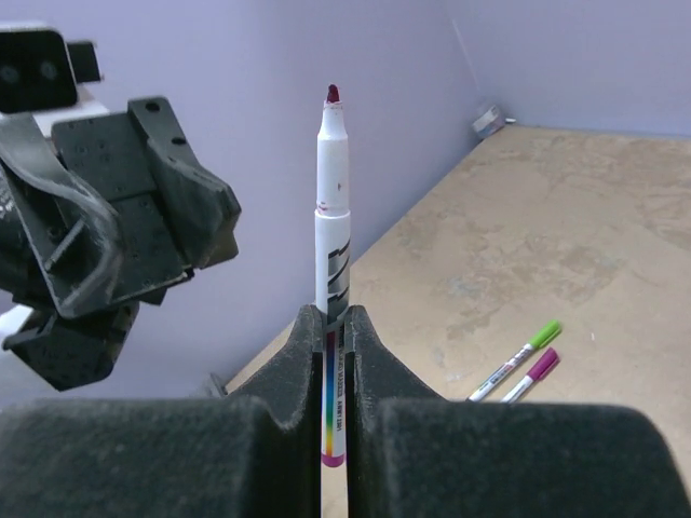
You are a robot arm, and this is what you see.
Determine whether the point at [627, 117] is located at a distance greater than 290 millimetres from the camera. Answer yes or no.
Yes
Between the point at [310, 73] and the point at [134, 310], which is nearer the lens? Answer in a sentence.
The point at [134, 310] is closer to the camera.
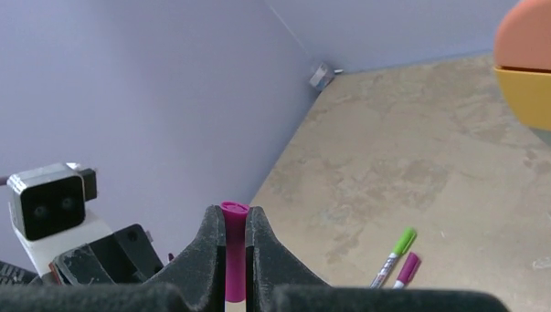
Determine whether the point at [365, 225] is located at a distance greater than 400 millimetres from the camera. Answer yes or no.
Yes
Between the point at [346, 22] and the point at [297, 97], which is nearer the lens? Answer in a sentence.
The point at [346, 22] is closer to the camera.
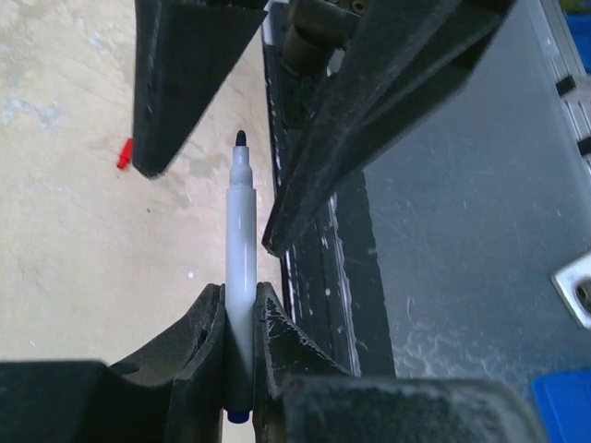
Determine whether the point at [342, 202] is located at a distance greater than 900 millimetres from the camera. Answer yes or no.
No
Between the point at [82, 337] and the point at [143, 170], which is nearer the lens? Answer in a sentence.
The point at [143, 170] is closer to the camera.
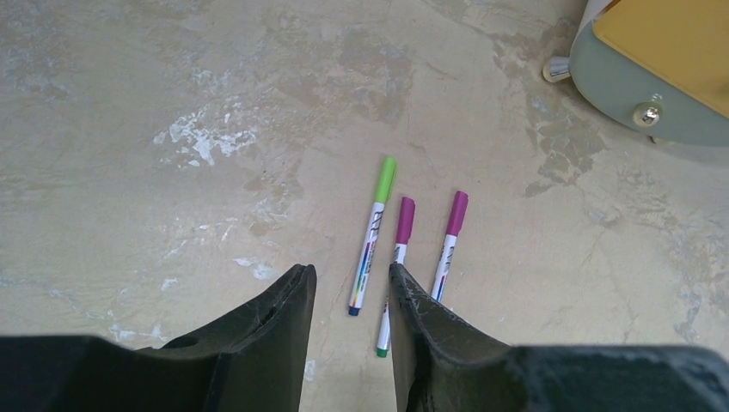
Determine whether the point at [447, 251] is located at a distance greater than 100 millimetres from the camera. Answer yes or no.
Yes
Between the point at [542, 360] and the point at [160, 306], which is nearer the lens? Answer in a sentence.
The point at [542, 360] is closer to the camera.
